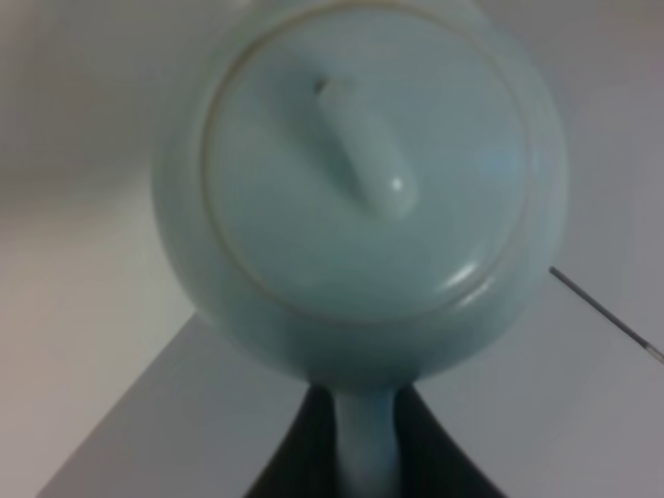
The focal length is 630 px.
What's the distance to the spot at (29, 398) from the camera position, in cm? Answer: 24.8 centimeters, roughly.
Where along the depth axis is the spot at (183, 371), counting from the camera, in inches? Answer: 13.3 inches or so.
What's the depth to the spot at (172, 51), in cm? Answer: About 18.2 centimeters from the camera.
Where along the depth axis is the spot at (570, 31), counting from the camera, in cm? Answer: About 37.0 centimeters from the camera.
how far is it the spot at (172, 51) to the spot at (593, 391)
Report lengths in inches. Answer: About 11.7 inches apart.
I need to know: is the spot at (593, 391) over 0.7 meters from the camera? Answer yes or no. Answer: no
